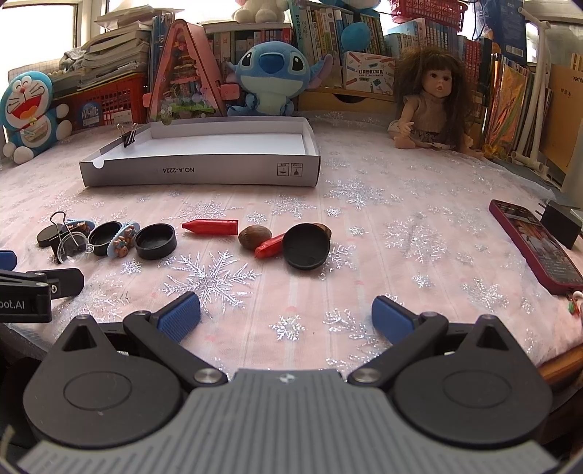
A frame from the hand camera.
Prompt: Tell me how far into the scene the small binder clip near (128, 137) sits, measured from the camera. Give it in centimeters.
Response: ~36.8 cm.

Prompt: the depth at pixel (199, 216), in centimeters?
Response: ~22.9 cm.

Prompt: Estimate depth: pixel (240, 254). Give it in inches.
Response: ~7.6 in.

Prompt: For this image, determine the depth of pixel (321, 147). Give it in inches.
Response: ~16.2 in.

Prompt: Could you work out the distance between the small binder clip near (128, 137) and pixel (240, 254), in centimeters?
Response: ~33.3 cm.

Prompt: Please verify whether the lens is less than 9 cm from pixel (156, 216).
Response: No.

